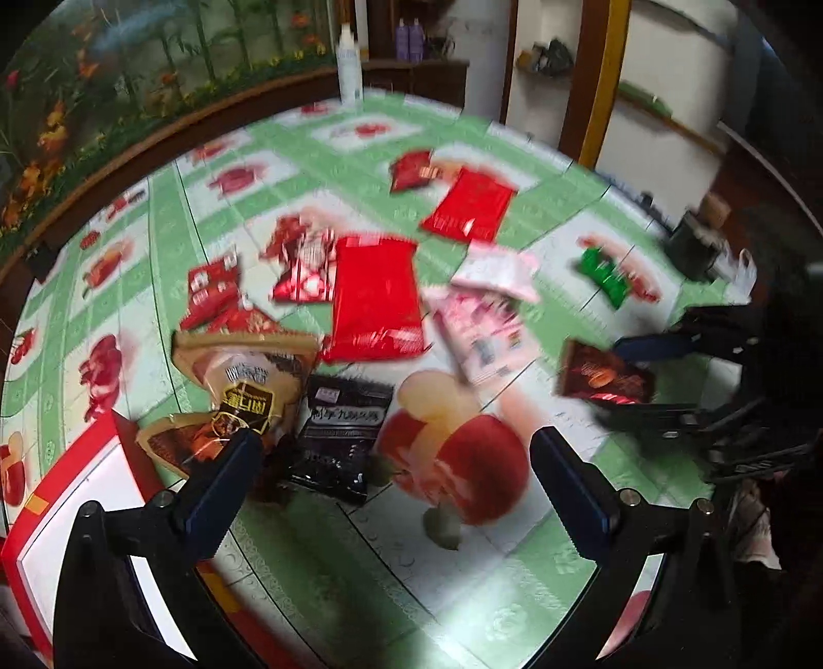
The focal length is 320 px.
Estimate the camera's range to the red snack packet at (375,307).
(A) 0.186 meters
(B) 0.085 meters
(A) 0.186 meters

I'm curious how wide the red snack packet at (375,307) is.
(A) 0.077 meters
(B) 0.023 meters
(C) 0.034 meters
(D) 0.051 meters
(D) 0.051 meters

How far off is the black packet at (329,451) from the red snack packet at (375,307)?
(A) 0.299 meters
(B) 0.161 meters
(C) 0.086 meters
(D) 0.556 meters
(C) 0.086 meters

